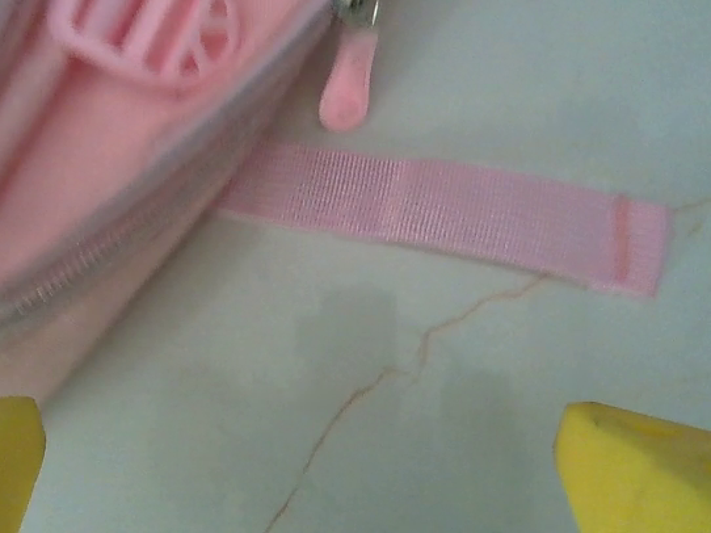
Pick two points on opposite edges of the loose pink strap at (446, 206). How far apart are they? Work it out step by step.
Physical size ≈ 2.5 cm
Edges: (439, 248), (455, 163)
Size in pixels = √((455 - 439)² + (248 - 163)²) = 86 px
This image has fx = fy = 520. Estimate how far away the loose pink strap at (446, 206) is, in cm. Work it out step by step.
Distance = focal length · physical size / size in pixels = 520 · 2.5 / 86 = 15.1 cm
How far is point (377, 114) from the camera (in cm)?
15.1
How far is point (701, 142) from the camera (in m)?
0.14
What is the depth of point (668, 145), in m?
0.14
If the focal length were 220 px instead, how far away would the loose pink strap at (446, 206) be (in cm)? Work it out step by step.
Distance = focal length · physical size / size in pixels = 220 · 2.5 / 86 = 6.4 cm
